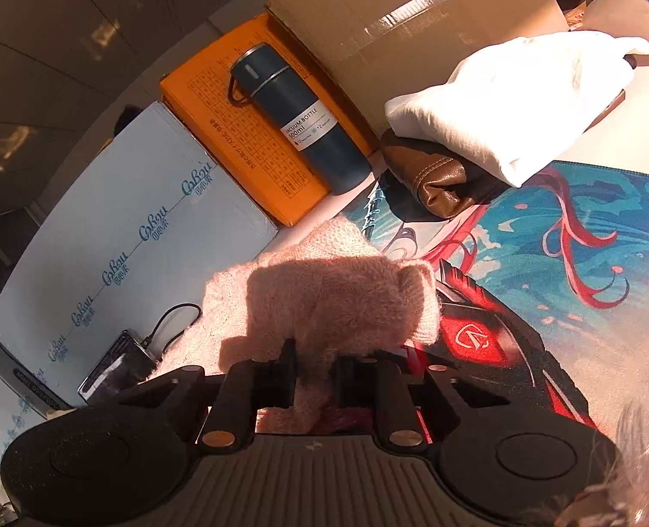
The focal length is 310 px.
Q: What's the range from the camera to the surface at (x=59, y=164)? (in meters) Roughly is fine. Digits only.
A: 2.96
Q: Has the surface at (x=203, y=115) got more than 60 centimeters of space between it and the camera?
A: No
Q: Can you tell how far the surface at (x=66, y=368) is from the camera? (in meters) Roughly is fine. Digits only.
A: 0.35
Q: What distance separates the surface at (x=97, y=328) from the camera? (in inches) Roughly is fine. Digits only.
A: 15
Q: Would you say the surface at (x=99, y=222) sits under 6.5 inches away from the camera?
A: No
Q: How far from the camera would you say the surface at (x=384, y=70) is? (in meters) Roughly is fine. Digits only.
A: 0.35
